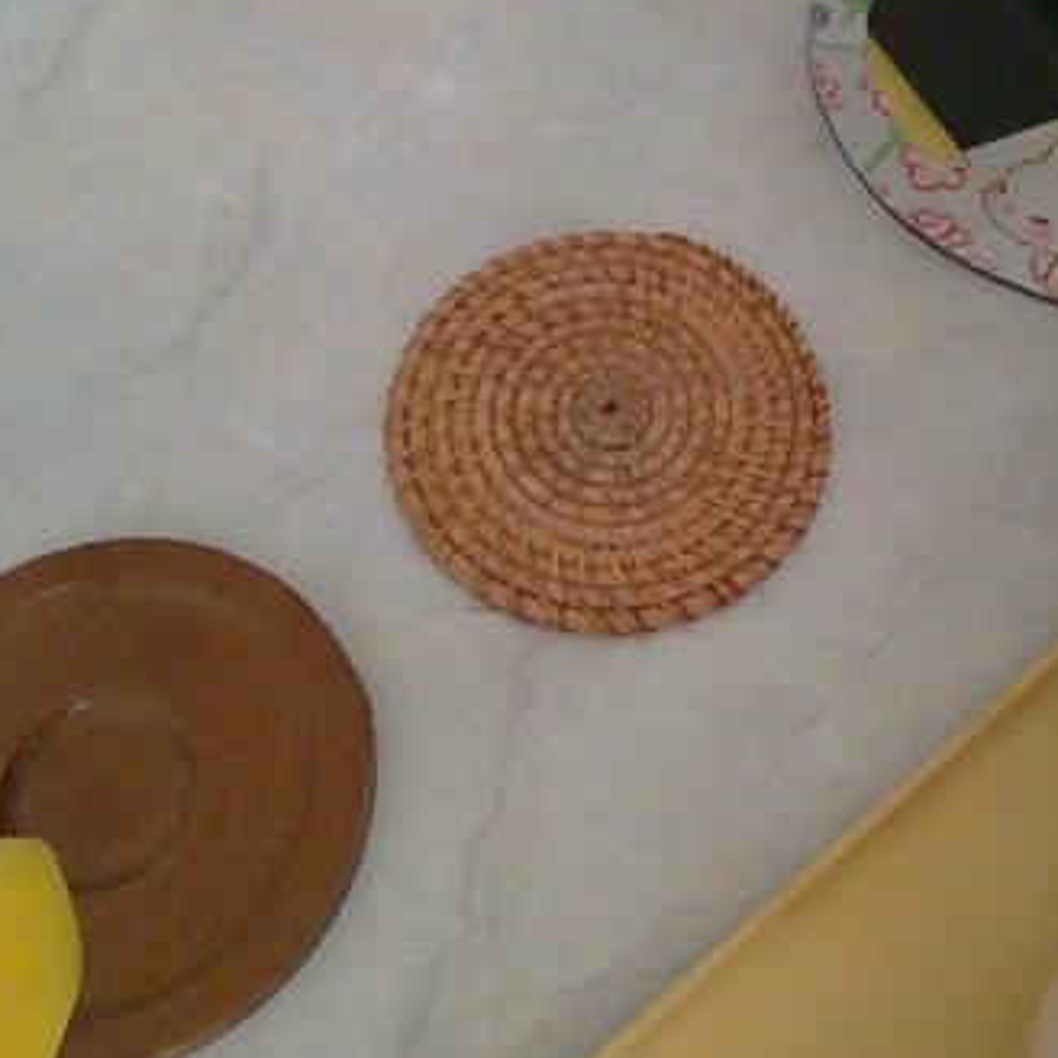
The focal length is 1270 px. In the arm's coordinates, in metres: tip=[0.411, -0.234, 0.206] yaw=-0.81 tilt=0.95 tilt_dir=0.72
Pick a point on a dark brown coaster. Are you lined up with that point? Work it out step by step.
Dark brown coaster: pixel (95, 798)
Spot straight below the gripper: (653, 1036)
Offset right in the picture: about -0.116 m
Offset up in the picture: about 0.045 m
Picture right, in the arm's axes = (cos(yaw), sin(yaw)) = (cos(-0.81), sin(-0.81)) = (0.689, -0.724)
Picture up, in the arm's axes = (-sin(yaw), cos(yaw)) = (0.724, 0.689)
Move = offset right * picture right + offset up * picture up = -0.116 * (0.689, -0.724) + 0.045 * (0.724, 0.689) = (-0.047, 0.115) m
New position = tip + move = (0.411, -0.234) + (-0.047, 0.115) = (0.364, -0.119) m
Distance to move = sqrt((-0.047)^2 + 0.115^2) = 0.124 m
Lined up (within 0.02 m)? 0.124 >= 0.02, so no
